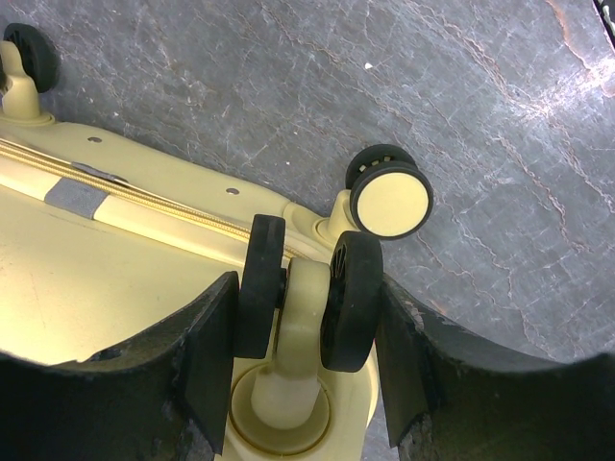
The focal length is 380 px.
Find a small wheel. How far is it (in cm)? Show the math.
Pixel: (261, 283)
Edge pixels: (248, 357), (274, 217)
Size in pixels = √((274 - 248)² + (357 - 217)²) = 142 px
Real size ≈ 5.1 cm
Depth = focal length × real size / size in pixels = 380 × 5.1 / 142 = 13.6 cm
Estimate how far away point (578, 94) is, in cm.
23.4
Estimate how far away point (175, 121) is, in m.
0.32
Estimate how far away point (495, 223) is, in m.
0.28
